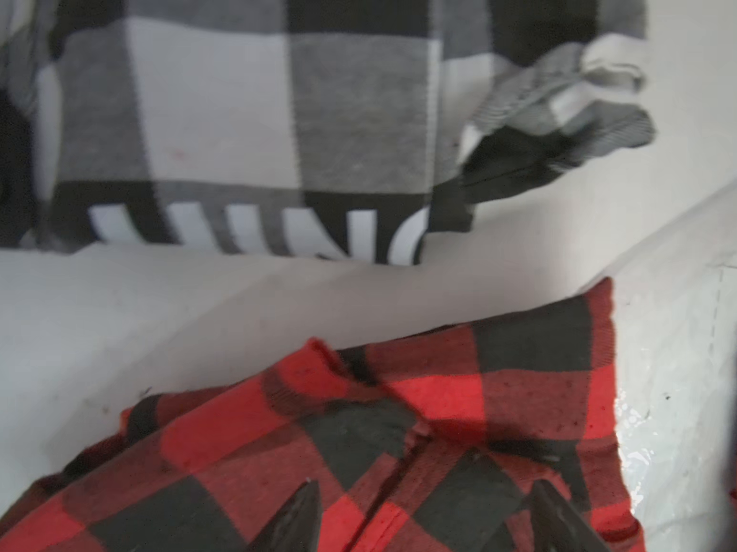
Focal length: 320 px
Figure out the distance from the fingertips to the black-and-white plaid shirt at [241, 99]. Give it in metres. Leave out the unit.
0.112
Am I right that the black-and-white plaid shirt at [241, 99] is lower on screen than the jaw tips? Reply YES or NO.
NO.
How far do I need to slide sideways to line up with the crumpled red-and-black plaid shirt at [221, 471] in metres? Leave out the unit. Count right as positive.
-0.057
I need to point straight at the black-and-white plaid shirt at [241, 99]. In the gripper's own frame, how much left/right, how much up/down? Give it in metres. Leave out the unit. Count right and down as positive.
-0.043, -0.093
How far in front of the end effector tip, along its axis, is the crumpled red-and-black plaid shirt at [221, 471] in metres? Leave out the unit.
0.008
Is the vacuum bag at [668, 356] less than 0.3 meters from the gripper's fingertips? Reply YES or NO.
YES.
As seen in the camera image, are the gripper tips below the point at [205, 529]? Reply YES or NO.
NO.
